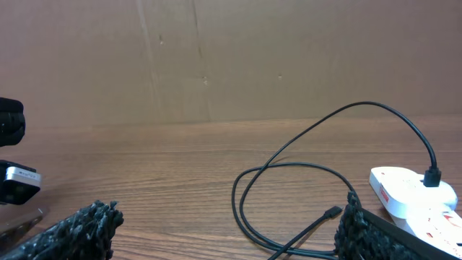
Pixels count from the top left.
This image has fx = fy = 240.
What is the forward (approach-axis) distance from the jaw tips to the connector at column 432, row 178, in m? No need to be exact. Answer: roughly 0.15 m
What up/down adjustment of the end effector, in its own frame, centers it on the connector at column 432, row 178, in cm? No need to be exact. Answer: down 9 cm
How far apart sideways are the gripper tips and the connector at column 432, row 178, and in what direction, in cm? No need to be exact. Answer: right 23 cm
